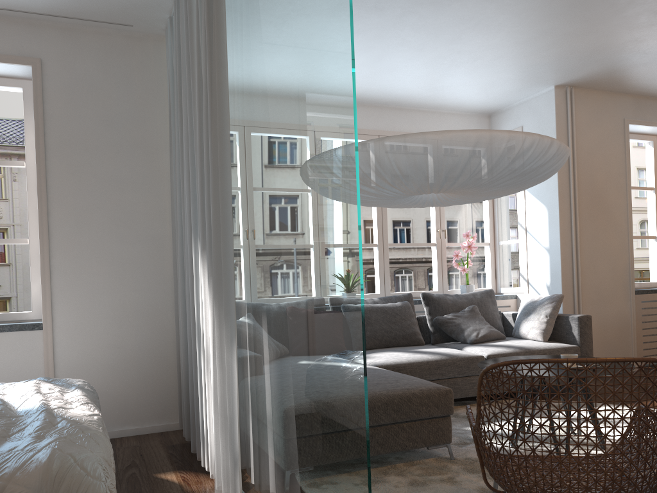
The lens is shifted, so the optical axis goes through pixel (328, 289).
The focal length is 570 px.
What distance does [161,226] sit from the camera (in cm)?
401

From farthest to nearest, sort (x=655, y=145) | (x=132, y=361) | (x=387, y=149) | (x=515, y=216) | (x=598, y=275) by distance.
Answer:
(x=515, y=216)
(x=655, y=145)
(x=598, y=275)
(x=132, y=361)
(x=387, y=149)

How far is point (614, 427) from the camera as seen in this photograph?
1832 mm

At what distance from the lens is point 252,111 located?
7.55 ft

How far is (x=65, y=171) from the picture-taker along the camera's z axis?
3.78 m

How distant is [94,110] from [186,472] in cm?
247

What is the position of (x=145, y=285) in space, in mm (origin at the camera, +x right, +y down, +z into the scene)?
(-1278, -27, 3959)

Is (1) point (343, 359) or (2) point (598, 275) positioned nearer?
(1) point (343, 359)

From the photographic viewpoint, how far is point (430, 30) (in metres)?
4.09

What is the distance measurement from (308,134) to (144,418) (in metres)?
2.89

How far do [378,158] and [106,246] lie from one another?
2.17m

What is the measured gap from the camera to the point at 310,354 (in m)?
1.78

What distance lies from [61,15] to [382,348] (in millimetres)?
3295

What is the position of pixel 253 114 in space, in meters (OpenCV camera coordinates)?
(-0.30, -0.71, 2.29)

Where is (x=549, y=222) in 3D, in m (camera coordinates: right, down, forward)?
(2.14, -0.65, 5.50)

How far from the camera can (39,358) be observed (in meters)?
3.71

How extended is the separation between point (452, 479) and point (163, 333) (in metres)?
2.24

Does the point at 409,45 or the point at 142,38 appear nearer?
the point at 142,38

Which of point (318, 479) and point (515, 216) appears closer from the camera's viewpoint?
point (318, 479)

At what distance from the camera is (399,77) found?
5.01m

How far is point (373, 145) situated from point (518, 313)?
3.11 meters

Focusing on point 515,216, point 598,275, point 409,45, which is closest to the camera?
point 409,45

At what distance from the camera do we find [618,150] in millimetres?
5674
